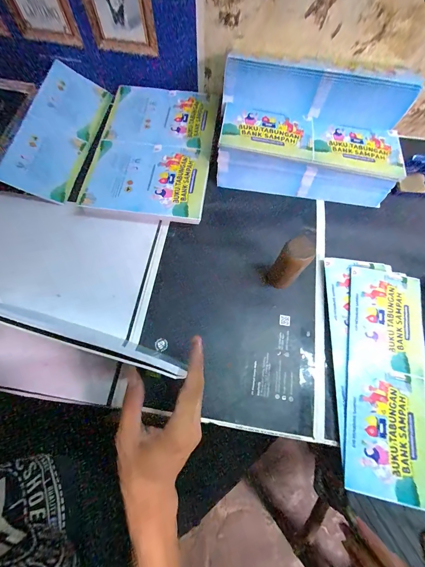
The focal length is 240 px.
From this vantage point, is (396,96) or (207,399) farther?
(396,96)

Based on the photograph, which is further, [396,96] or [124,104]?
[124,104]

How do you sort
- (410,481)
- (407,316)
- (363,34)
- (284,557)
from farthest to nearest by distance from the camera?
1. (284,557)
2. (363,34)
3. (407,316)
4. (410,481)

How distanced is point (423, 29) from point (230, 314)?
589 millimetres

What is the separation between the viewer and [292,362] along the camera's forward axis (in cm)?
36.9

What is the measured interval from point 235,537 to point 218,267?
42.98 inches

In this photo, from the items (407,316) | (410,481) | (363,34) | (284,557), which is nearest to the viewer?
(410,481)

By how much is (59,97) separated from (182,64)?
1.032 ft

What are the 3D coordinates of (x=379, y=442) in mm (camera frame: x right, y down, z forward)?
(219, 208, 322)

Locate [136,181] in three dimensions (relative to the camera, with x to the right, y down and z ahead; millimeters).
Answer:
(-137, -184, 432)

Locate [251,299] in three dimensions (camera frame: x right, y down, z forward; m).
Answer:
(0.066, 0.026, 0.409)

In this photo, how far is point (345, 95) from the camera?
40.2 cm

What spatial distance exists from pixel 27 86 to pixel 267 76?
57.4 cm

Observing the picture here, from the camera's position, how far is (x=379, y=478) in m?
0.309

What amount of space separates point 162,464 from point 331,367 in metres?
0.263

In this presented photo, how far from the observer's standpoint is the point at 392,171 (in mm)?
408

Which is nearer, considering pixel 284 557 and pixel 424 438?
pixel 424 438

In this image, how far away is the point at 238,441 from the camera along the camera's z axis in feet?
1.555

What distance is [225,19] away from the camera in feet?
1.438

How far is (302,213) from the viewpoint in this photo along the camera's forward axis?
0.460m

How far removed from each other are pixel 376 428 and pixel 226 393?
0.204 metres

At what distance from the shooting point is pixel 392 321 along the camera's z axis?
37.5cm

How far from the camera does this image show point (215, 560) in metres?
0.915
